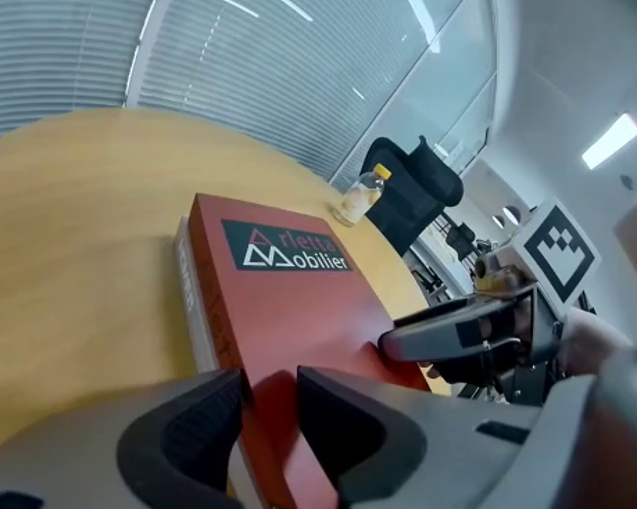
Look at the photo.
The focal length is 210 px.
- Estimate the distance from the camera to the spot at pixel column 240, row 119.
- Roughly 670 mm.
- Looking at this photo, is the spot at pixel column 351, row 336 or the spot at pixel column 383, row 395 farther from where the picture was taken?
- The spot at pixel column 351, row 336 is further away.
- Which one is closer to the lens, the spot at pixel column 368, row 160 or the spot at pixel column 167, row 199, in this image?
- Looks like the spot at pixel column 167, row 199.
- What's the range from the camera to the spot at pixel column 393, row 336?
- Looks like 160 mm.
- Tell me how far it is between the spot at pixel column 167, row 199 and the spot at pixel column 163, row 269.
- Roughly 130 mm in a straight line.
